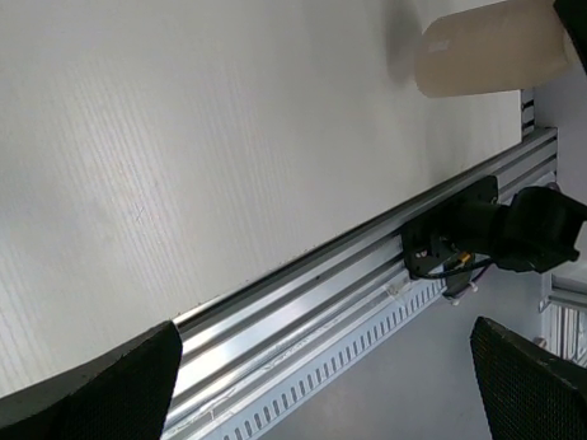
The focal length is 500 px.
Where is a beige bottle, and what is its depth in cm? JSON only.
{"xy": [512, 45], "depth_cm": 40.9}
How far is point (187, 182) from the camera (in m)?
0.367
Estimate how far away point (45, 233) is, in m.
0.306
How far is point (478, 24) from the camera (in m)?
0.433
